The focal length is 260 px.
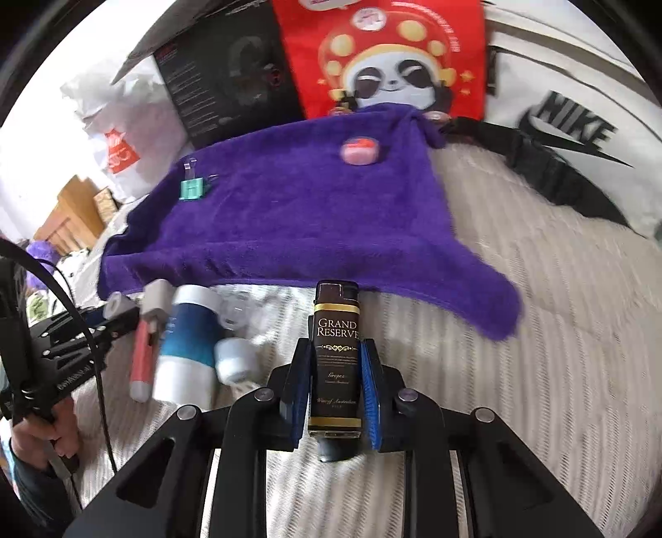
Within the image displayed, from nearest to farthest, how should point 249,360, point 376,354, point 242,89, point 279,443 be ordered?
1. point 279,443
2. point 376,354
3. point 249,360
4. point 242,89

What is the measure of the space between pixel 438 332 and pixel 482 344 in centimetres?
2.7

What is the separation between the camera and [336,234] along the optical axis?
0.592 feet

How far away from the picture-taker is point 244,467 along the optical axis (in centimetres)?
4.6

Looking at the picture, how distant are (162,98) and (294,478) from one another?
49.5 centimetres

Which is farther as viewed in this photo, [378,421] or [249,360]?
[249,360]

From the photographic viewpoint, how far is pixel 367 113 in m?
0.238

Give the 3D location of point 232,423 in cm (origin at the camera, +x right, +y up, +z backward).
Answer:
(-3.0, -4.1, -6.1)

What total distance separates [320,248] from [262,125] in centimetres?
29.0

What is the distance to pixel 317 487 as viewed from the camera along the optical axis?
0.308 feet

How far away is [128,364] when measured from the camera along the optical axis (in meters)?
0.156

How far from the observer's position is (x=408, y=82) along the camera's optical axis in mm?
215

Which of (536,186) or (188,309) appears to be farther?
(536,186)

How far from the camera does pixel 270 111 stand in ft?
0.947

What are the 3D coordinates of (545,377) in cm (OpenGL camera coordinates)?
(11.6, -5.3, -9.7)

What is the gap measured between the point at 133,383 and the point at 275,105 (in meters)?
0.355

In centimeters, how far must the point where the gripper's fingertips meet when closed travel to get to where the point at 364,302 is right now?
3.5

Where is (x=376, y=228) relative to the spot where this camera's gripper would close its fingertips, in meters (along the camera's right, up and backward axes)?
(0.027, 0.074, -0.046)

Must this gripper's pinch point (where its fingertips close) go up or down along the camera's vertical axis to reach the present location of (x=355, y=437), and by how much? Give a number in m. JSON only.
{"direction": "down", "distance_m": 0.031}

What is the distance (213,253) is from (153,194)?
0.219 m

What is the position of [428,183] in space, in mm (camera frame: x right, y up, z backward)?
(61, 64, -152)

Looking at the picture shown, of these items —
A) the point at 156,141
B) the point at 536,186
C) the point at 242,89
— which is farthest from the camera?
the point at 156,141

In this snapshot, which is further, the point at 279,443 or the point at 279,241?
the point at 279,241

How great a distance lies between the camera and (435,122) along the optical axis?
0.807 ft

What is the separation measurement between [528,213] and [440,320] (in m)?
0.136

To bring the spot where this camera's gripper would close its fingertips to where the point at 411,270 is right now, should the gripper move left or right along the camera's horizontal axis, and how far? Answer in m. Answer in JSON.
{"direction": "right", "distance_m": 0.038}

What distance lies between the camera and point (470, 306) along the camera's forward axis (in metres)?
0.122
